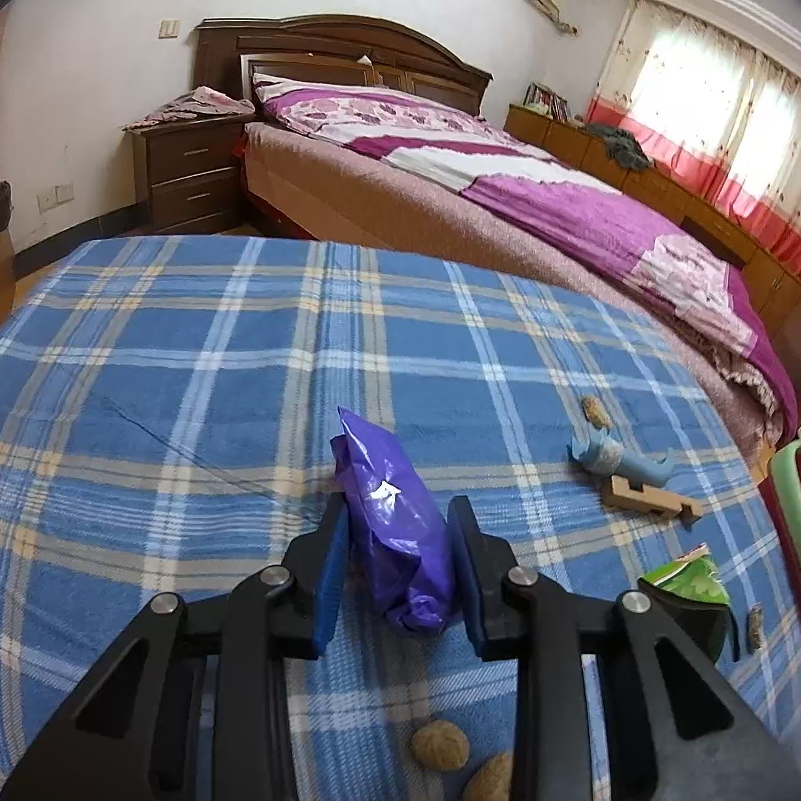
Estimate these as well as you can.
Side to side, the width of the purple plastic bag located at (x=400, y=538) is about 2.6 cm.
Measured in 3D, the distance from the purple plastic bag located at (x=400, y=538) to the blue plaid cloth located at (x=137, y=440) is 11.7 cm.
From the lens, the blue plaid cloth located at (x=137, y=440) is about 13.0 cm away.
